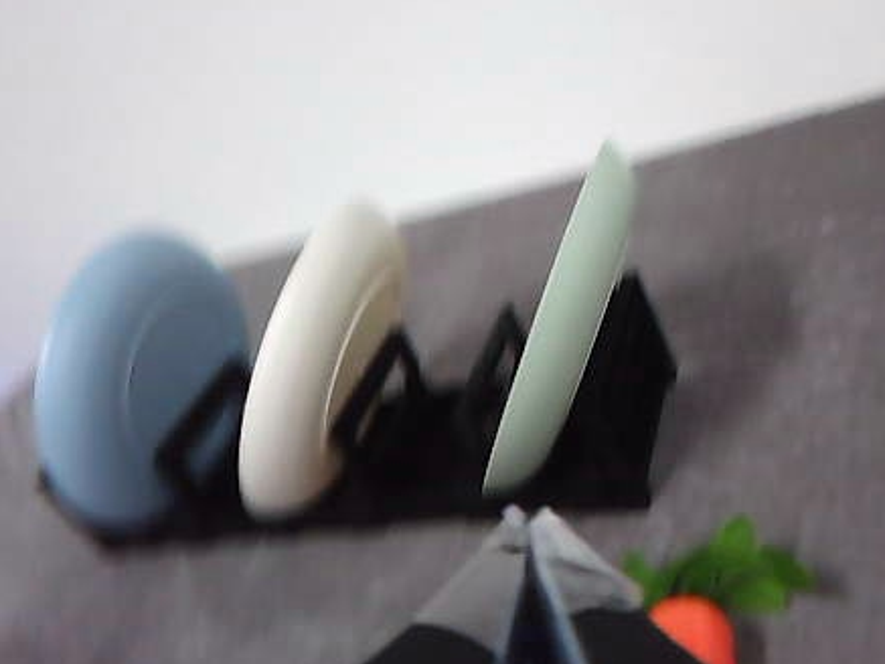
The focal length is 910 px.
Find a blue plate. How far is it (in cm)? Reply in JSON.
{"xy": [146, 324], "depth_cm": 53.6}
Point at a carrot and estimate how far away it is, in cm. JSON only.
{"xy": [697, 624], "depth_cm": 36.6}
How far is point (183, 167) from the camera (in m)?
0.946
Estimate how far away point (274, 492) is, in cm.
49.3
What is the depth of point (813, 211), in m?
0.640
